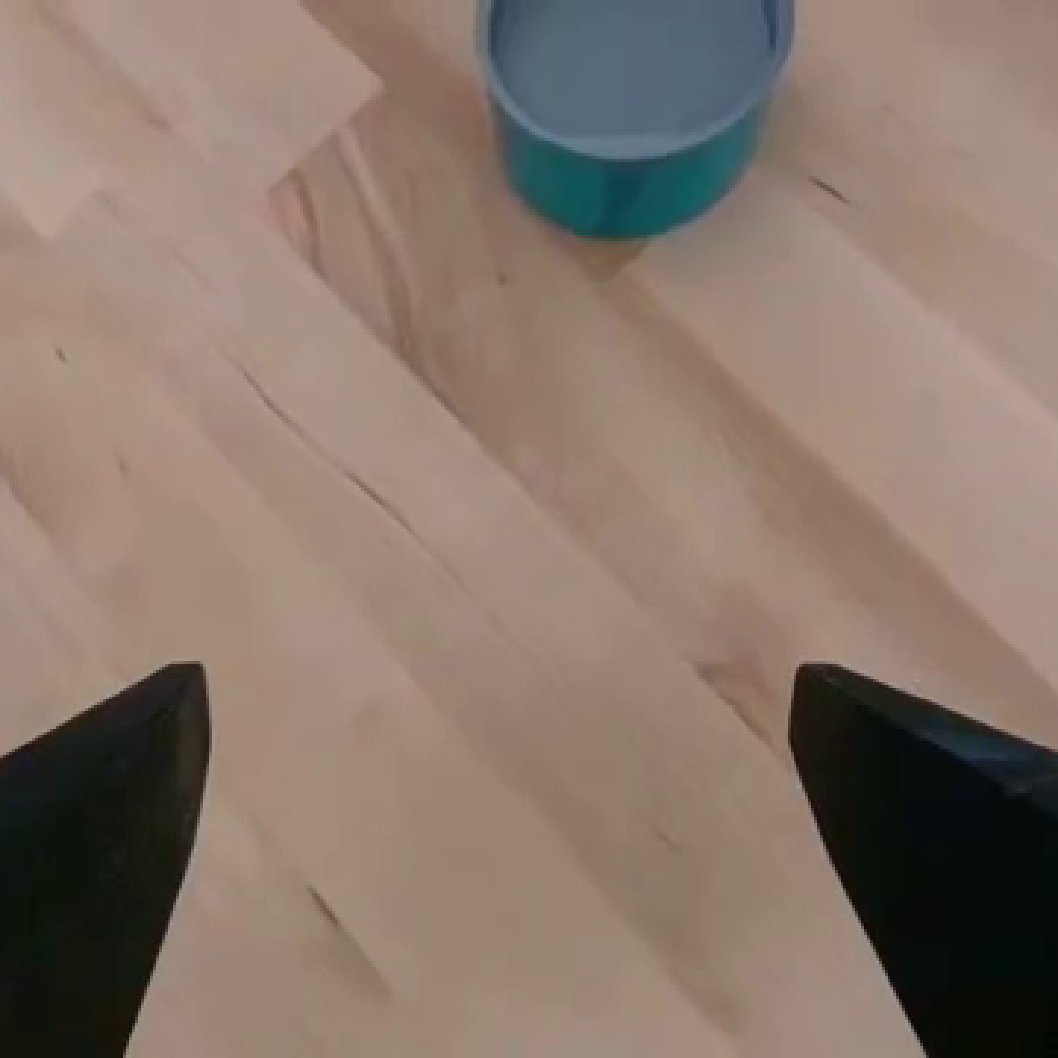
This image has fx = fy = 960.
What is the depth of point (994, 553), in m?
0.20
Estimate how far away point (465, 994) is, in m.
0.20
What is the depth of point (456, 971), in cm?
19.7
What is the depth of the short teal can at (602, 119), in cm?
19.6
